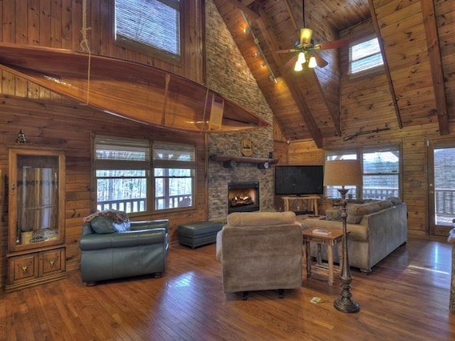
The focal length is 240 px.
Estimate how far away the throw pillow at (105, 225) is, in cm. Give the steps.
Endpoints: (90, 225), (114, 225)
True size ≈ 31.3 cm
Apparent size = 114 - 90 = 24 px
Depth = focal length · true size / apparent size = 240 · 31.3 / 24 = 313.0 cm
